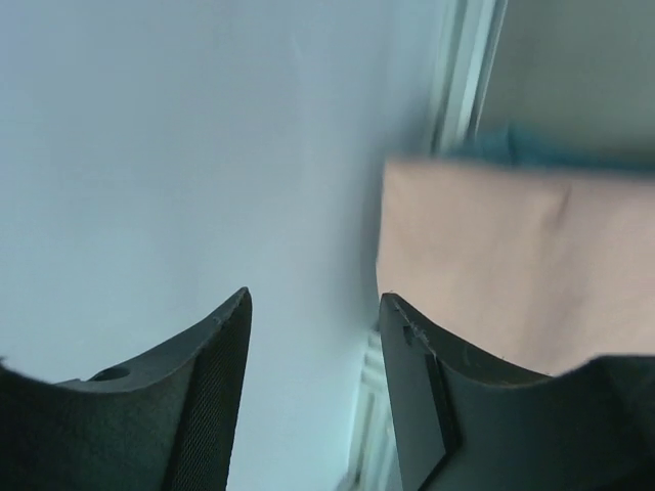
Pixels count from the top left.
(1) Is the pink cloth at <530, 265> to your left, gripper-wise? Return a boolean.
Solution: False
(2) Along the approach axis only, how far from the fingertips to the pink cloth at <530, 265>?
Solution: 10.1 cm.
